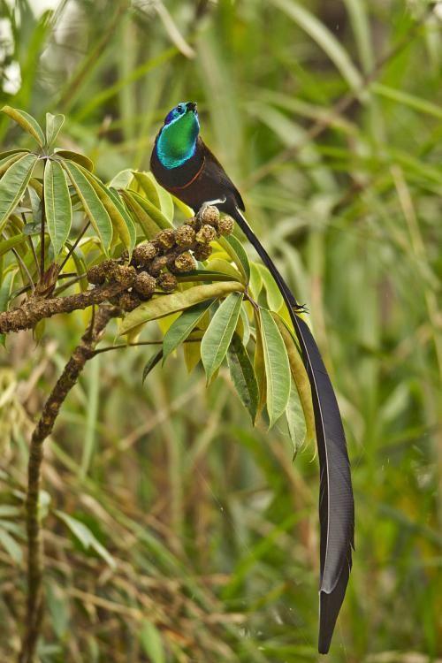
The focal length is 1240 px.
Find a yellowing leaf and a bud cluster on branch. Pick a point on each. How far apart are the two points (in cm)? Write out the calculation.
Yellowing leaf: at (299, 378), depth ≈ 165.8 cm
Bud cluster on branch: at (161, 259), depth ≈ 158.7 cm
Gap across the image ≈ 23.8 cm
Depth gap = 165.8 - 158.7 = 7.1 cm
Distance = √(gap across the image² + depth gap²) = √(23.8² + 7.1²) = 24.8 cm
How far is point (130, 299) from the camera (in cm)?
161.1
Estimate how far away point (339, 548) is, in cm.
148.6
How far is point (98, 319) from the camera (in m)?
1.676
